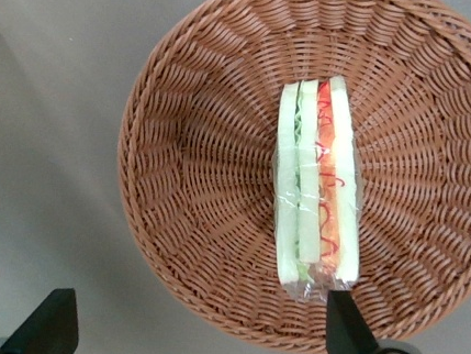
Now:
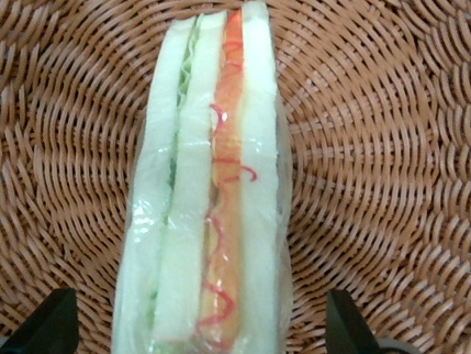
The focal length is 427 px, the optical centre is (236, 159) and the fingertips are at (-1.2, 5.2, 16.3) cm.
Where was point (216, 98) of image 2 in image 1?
[320, 139]
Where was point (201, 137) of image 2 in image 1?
[312, 161]
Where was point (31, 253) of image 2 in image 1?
[181, 223]
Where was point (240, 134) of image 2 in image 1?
[334, 160]
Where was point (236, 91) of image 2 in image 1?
[331, 136]
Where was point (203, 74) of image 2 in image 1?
[309, 122]
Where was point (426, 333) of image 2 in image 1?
[433, 278]
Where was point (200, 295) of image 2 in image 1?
[320, 242]
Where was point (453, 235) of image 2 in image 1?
[453, 219]
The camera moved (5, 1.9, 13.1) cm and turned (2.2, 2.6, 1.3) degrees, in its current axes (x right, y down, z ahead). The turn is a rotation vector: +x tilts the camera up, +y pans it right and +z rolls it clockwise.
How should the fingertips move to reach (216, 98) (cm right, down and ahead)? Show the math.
Same point in image 1: (320, 139)
Lens distortion: small
With the camera's turn undone = (320, 139) rotated by (-2.2, -2.6, -1.3) degrees = (300, 154)
Disparity in x = 300 - 216 = 84 px
Pixels from centre = 300 - 236 = 64 px
Depth = (focal length × move right - pixels from centre × move ahead) / disparity = (427 × 5 - 64 × 13.1) / 84 = (2135 - 838.4) / 84 = 1296.6 / 84 = 15.4 cm
Right of the camera = (x - centre x) × depth / focal length = (216 - 236) × 15.4 / 427 = -0.7 cm
Down from the camera = (y - centre y) × depth / focal length = (98 - 159) × 15.4 / 427 = -2.2 cm
From the fingertips = (right, down, depth) - fingertips = (-0.7, -2.2, 15.4) - (-1.2, 5.2, 16.3) = (0.5, -7.4, -0.9) cm
Between the fingers? no
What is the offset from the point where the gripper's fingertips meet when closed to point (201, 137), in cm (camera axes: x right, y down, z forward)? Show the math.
Same point in image 1: (312, 161)
Lens distortion: small
With the camera's turn undone = (312, 161) rotated by (-2.2, -2.6, -1.3) degrees = (292, 176)
Disparity in x = 292 - 201 = 91 px
Pixels from centre = 292 - 236 = 56 px
Depth = (focal length × move right - pixels from centre × move ahead) / disparity = (427 × 5 - 56 × 13.1) / 91 = (2135 - 733.6) / 91 = 1401.4 / 91 = 15.4 cm
Right of the camera = (x - centre x) × depth / focal length = (201 - 236) × 15.4 / 427 = -1.3 cm
Down from the camera = (y - centre y) × depth / focal length = (137 - 159) × 15.4 / 427 = -0.8 cm
From the fingertips = (right, down, depth) - fingertips = (-1.3, -0.8, 15.4) - (-1.2, 5.2, 16.3) = (-0.1, -6.0, -0.9) cm
Between the fingers? no
